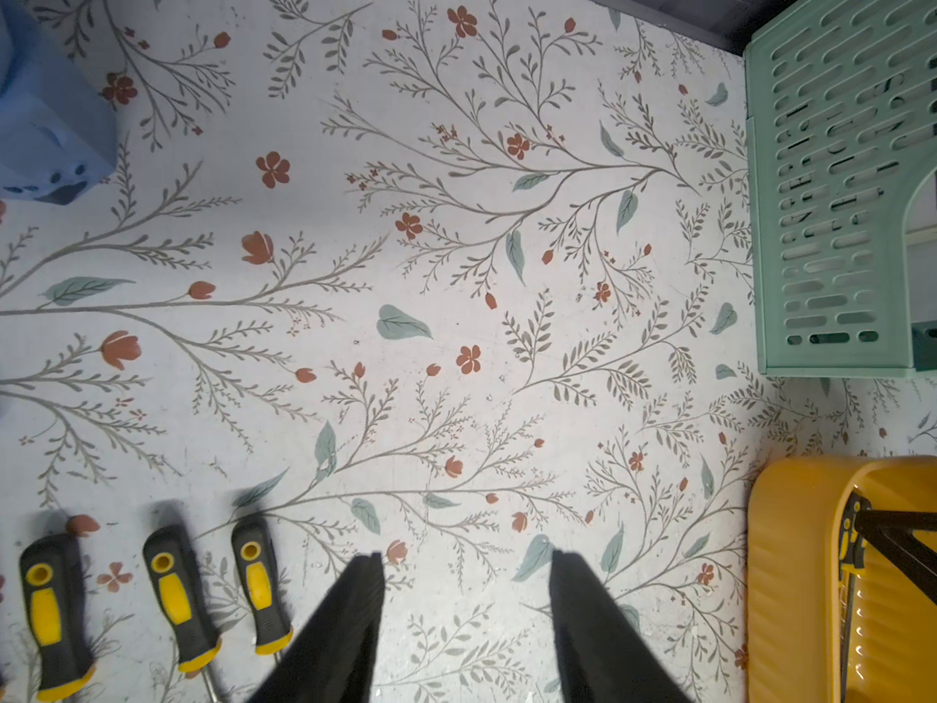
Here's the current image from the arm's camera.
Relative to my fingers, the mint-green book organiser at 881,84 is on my right.
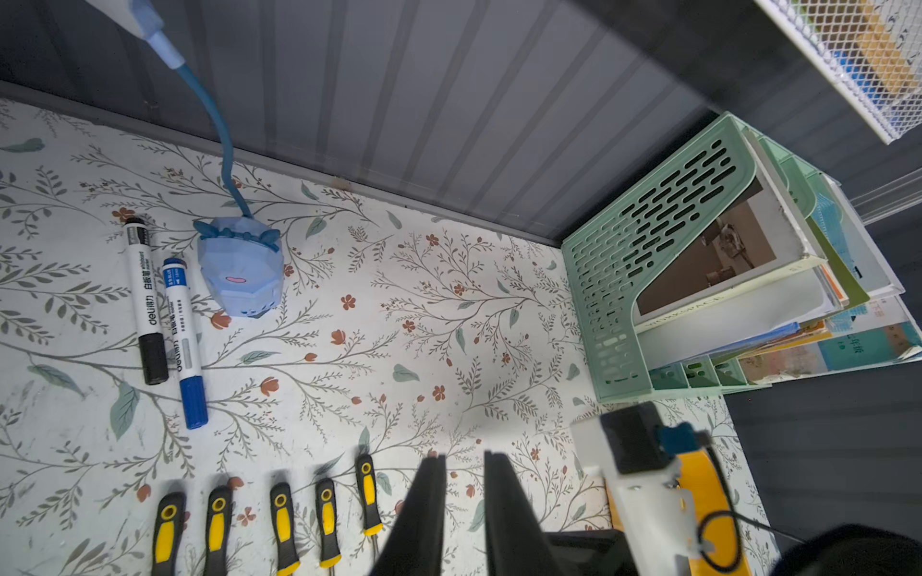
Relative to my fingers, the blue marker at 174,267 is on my left.
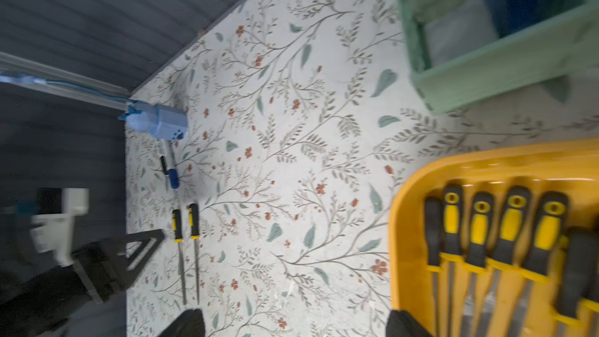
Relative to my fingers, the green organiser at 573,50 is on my right.
